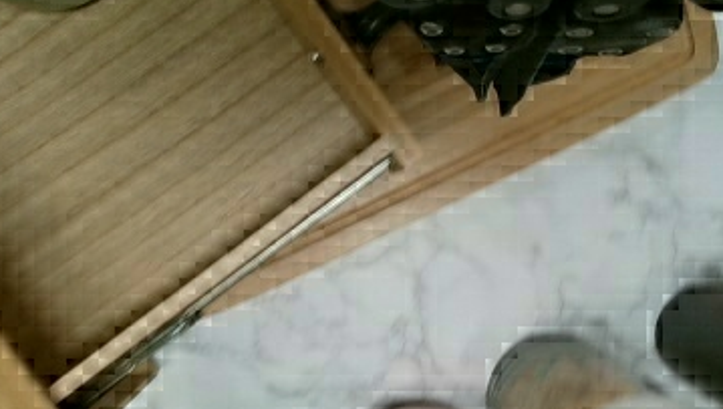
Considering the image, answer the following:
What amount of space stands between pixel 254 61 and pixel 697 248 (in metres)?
0.32

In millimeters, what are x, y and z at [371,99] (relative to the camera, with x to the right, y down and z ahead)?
(5, -52, 306)

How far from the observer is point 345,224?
1.338 feet

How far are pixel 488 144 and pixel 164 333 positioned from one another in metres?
0.23

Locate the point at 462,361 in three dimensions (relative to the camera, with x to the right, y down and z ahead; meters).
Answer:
(0.069, 0.108, 0.424)

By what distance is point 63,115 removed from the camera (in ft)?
1.30

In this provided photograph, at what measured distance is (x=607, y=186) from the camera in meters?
0.42

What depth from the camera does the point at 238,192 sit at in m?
0.40

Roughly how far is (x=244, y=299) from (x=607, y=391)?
22.7cm

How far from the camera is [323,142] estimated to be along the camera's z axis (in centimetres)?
39.8

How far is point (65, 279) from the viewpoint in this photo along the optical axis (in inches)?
15.78

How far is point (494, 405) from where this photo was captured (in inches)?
15.94

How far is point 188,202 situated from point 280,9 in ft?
0.45

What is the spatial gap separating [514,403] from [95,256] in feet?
0.91

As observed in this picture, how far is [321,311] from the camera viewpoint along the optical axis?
1.386ft

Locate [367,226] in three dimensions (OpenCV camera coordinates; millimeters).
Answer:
(4, 15, 408)

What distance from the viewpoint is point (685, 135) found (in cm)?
42.0

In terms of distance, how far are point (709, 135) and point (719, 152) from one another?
1.3 centimetres
